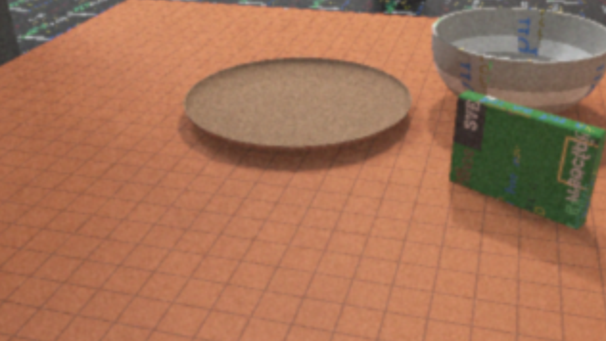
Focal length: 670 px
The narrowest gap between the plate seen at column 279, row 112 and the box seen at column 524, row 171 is 4.7 centimetres.
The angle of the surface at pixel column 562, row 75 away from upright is 4 deg.
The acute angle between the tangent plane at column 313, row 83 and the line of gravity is 88 deg.
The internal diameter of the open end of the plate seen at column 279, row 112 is 13.5 centimetres.
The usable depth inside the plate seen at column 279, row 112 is 0.9 centimetres.
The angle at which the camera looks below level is 29 deg.
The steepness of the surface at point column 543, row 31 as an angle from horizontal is 81 deg.
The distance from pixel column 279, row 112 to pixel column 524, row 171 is 16.0 centimetres.
